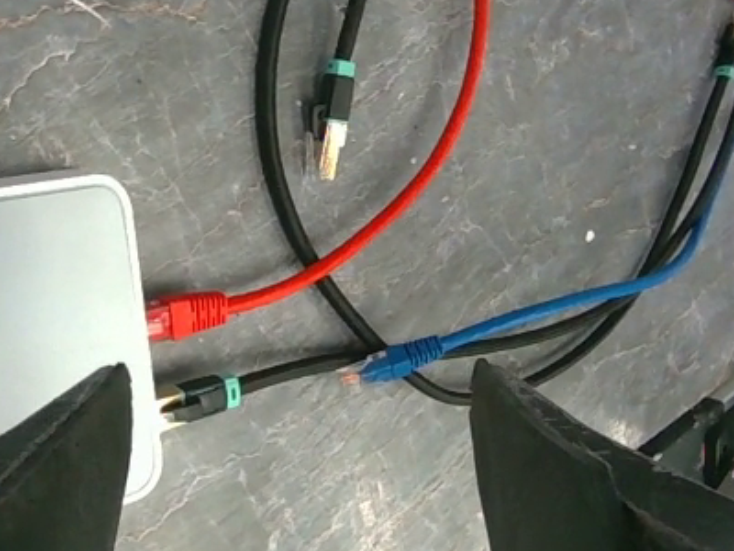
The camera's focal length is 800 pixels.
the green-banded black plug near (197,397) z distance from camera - 0.263 metres
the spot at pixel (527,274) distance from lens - 0.396 metres
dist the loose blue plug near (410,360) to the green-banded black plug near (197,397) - 0.093 metres
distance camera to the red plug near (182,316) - 0.255 metres
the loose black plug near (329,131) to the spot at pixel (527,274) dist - 0.152 metres
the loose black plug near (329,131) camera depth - 0.286 metres
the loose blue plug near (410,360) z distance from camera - 0.319 metres
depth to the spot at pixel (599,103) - 0.408 metres
